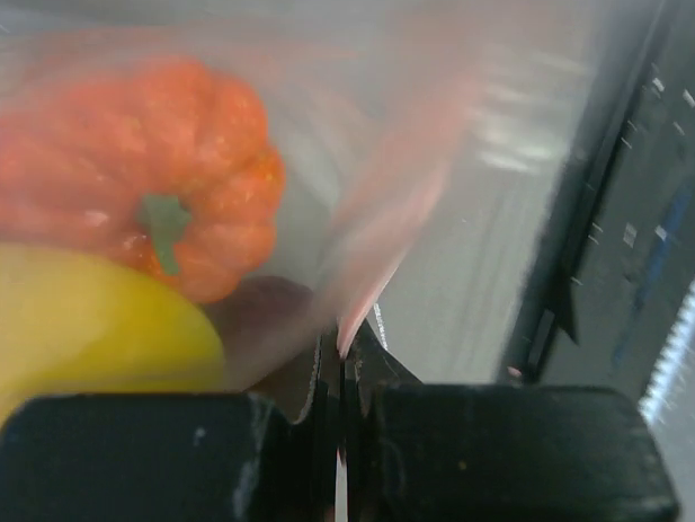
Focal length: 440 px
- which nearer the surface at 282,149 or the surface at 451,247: surface at 282,149
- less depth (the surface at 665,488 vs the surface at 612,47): surface at 665,488
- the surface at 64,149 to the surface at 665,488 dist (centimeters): 16.6
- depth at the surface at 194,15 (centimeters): 18.6
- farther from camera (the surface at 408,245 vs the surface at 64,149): surface at 408,245
